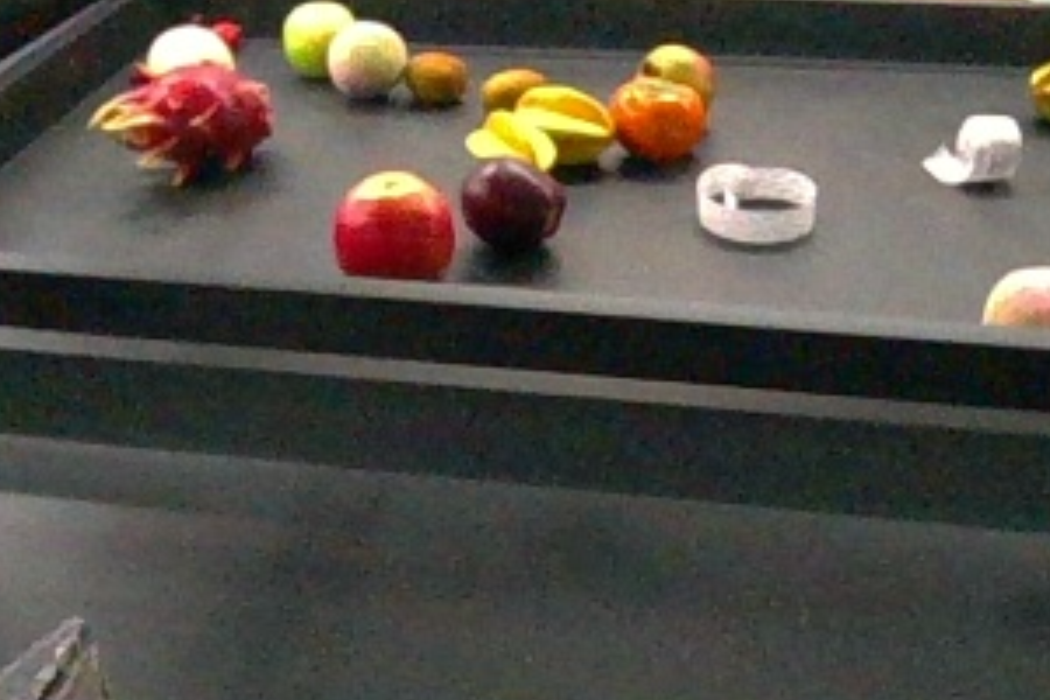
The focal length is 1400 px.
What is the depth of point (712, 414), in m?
0.811
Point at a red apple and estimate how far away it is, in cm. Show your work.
Position in the image: (397, 218)
Edges: (334, 225), (453, 225)
Size in pixels = 453 − 334 = 119 px
Physical size ≈ 9.2 cm
Depth = focal length × physical size ÷ size in pixels = 1400 × 9.2 ÷ 119 = 108.2 cm
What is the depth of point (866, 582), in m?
0.766
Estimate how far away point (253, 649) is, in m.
0.732
